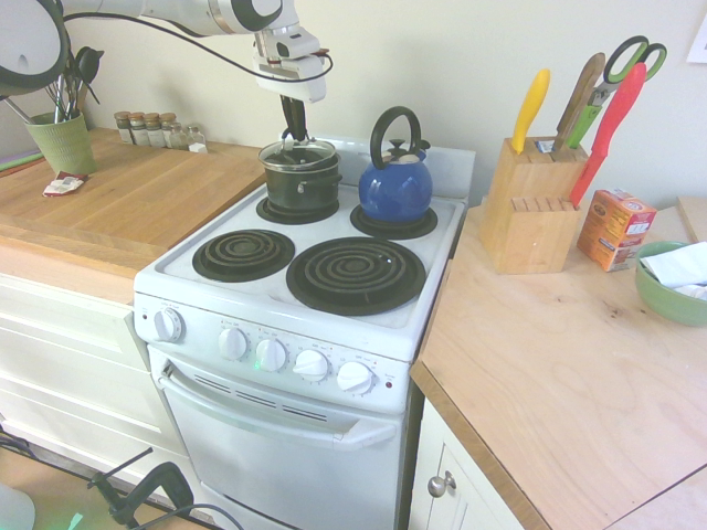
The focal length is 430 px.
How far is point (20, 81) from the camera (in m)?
0.38
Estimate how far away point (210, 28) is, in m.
0.70
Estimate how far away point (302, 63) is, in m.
0.75
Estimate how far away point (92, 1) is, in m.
0.48
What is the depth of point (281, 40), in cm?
74.9
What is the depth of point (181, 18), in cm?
69.9
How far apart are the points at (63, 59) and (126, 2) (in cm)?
14.3
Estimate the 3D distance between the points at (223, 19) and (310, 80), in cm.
16.5
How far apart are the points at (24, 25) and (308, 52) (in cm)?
46.5
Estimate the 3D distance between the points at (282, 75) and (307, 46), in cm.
9.2
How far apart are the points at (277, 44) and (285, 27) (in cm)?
3.4
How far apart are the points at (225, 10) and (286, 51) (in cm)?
11.7
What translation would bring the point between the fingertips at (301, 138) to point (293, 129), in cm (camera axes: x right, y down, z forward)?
-1.4, -1.4, -1.6
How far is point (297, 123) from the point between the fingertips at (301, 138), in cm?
4.3
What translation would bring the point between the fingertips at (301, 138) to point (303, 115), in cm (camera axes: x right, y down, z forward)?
0.9, -3.6, -3.9
